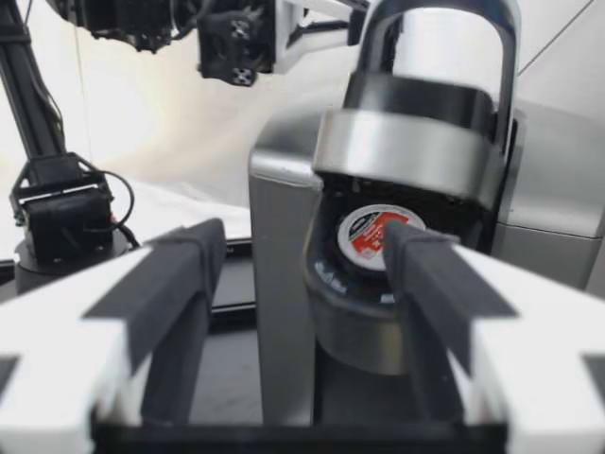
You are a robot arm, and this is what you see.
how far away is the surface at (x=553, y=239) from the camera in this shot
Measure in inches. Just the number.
14.5
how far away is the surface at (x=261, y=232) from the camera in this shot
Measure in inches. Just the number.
17.4
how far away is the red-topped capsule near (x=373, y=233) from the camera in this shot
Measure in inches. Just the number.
12.3
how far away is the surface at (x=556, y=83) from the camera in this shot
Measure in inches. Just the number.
27.9
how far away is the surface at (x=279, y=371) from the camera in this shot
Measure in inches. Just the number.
19.8
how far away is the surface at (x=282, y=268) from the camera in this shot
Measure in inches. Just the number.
17.6
